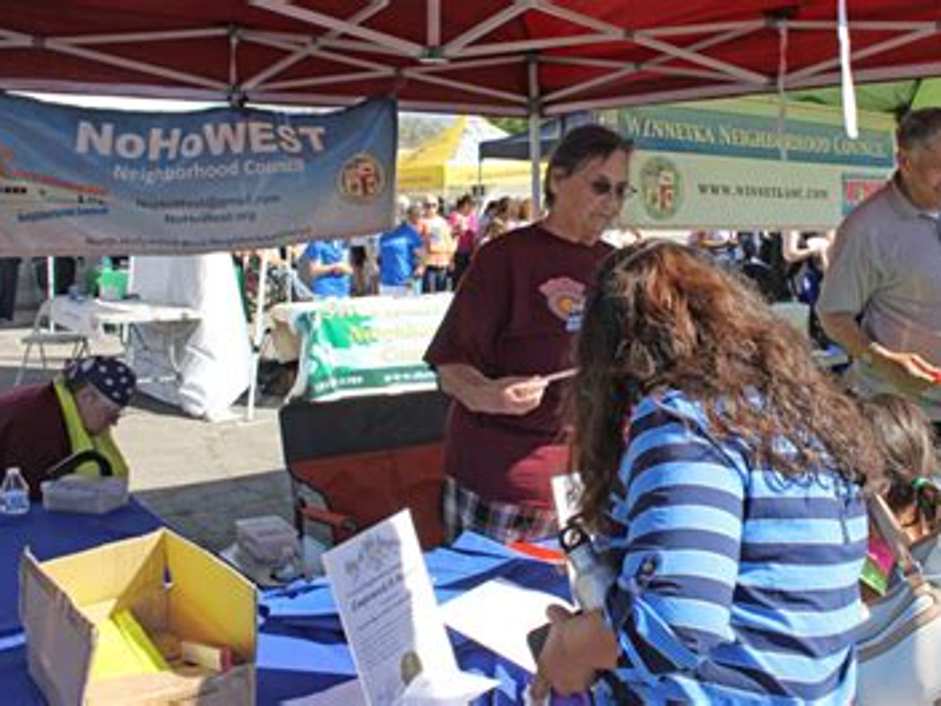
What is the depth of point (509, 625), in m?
1.782
